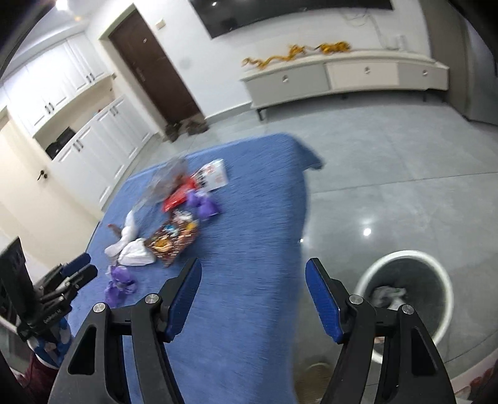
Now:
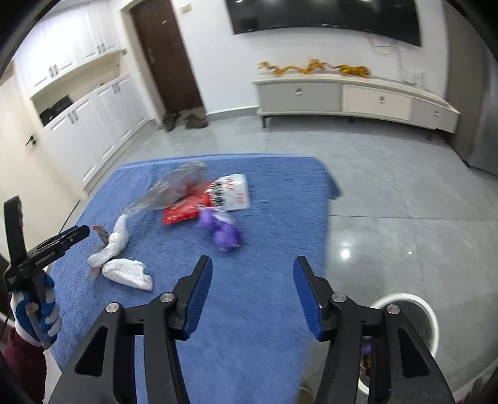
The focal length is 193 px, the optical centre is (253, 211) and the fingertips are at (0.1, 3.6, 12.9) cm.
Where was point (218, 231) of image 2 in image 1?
[200, 206]
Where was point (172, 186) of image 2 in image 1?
[163, 179]
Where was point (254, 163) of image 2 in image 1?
[233, 149]
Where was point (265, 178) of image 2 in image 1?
[240, 159]
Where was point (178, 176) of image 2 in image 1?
[166, 170]
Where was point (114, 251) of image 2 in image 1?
[126, 241]
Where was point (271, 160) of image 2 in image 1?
[246, 143]
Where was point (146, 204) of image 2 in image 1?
[147, 198]
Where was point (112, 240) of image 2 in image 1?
[124, 233]
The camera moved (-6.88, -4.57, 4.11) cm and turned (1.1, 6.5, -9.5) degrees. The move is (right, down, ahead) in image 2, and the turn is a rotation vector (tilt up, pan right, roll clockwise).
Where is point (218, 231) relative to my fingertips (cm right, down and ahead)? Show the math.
Match in image 1: (200, 206)
Lens distortion: small
Corrected for the turn = (200, 206) rotated by (-1.1, -6.5, 9.5) degrees = (177, 199)
Shift in x = 177 - 218 = -41 px
Pixels from centre = 177 - 253 = -76 px
Depth = (focal length * move right - pixels from centre * move ahead) / shift = (193 * (-6.88) - (-76) * 4.11) / (-41) = (-1327.84 - (-312.36)) / (-41) = -1015.48 / (-41) = 24.8 cm
Right of the camera = (x - centre x) * depth / focal length = (218 - 253) * 24.8 / 193 = -4.5 cm
Down from the camera = (y - centre y) * depth / focal length = (231 - 211) * 24.8 / 193 = 2.6 cm
From the fingertips = (right, down, depth) - fingertips = (-4.5, 2.6, 24.8) - (0.1, 3.6, 12.9) = (-4.6, -1.0, 11.9) cm
Between the fingers? no
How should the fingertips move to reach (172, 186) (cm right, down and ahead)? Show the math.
Match in image 1: (163, 179)
Lens distortion: too large to triangulate
Depth ≈ 28.1 cm
Right of the camera ≈ -12.6 cm
Down from the camera ≈ -4.0 cm
From the fingertips = (right, down, depth) - fingertips = (-12.6, -4.0, 28.1) - (0.1, 3.6, 12.9) = (-12.7, -7.6, 15.2) cm
Between the fingers? no
